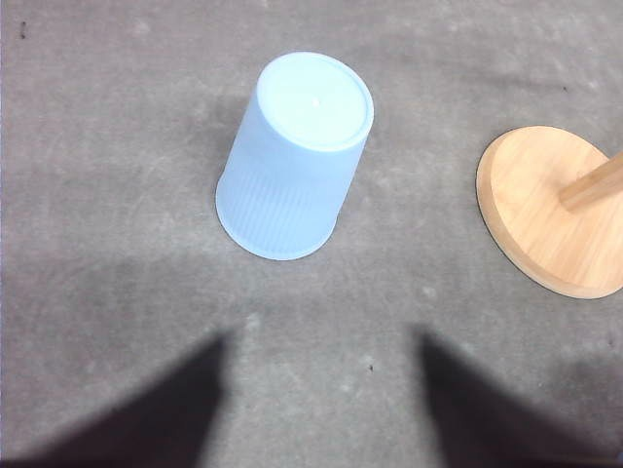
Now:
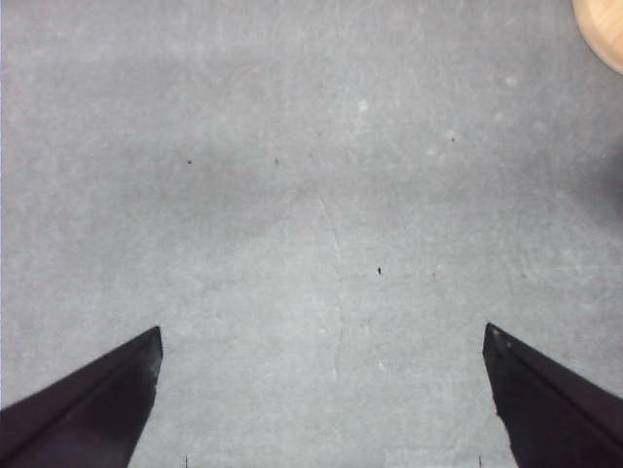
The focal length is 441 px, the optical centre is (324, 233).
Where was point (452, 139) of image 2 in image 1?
[370, 368]
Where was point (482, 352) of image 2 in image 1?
on the gripper
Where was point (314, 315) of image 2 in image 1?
out of view
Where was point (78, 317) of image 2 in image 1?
out of view
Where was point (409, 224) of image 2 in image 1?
out of view
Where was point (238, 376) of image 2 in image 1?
out of view
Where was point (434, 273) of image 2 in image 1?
out of view
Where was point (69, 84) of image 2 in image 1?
out of view
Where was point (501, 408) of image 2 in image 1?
on the gripper
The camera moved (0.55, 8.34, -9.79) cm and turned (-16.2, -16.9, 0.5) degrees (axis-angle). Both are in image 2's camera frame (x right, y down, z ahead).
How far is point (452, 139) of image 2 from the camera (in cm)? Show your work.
Same point in image 1: (370, 368)
Lens distortion: small
With the camera's turn undone = (370, 368) rotated by (16.2, 16.9, -0.5) degrees = (506, 243)
Shift in y = 243 - 139 = 104 px
Pixels from centre = 243 - 233 = 10 px
Depth = (focal length * move down - pixels from centre * move ahead) / shift = (441 * 8.34 - 10 * (-9.79)) / 104 = (3677.94 - (-97.9)) / 104 = 3775.84 / 104 = 36.3 cm
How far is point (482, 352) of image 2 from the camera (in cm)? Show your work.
Same point in image 1: it moves with the camera, so can't triangulate
Depth: about 11.8 cm
